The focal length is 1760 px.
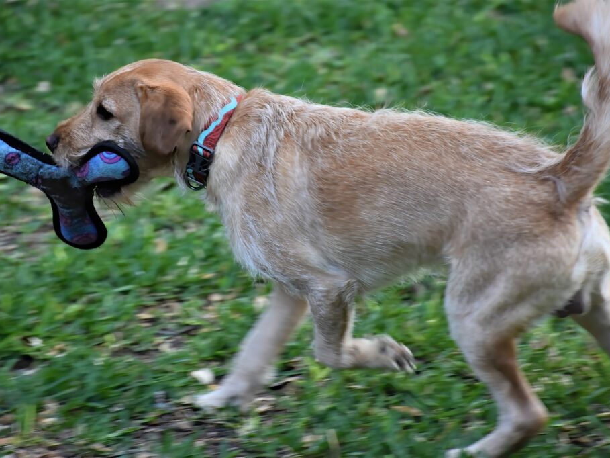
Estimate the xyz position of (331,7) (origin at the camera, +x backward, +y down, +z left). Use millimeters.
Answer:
(-17469, -2196, -267)

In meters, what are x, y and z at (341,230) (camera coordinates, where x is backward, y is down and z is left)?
(-8.62, 0.01, -0.18)

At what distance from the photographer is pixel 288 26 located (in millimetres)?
17140

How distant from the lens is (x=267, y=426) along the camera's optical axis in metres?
9.06

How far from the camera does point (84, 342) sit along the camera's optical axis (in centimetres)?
1037

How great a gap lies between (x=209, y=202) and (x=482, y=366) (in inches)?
80.2

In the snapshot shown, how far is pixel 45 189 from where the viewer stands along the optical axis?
9.47m

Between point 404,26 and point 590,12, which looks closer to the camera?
point 590,12

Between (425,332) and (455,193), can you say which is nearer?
(455,193)

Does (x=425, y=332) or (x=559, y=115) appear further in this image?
(x=559, y=115)

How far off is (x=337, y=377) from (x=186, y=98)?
71.3 inches

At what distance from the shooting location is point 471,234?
25.5ft

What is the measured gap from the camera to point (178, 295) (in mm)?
11311

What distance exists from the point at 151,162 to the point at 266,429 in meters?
1.52

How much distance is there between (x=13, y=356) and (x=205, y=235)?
259 cm

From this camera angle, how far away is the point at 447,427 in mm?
8791

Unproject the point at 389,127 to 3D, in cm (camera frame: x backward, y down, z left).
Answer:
(-877, -50, -42)

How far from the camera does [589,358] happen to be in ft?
31.4

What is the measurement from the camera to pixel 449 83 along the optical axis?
15050 millimetres

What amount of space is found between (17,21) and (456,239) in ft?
33.5

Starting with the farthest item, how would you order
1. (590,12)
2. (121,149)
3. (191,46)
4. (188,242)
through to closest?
(191,46), (188,242), (121,149), (590,12)

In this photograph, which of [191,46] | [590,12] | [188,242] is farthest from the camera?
[191,46]

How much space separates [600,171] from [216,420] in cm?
267
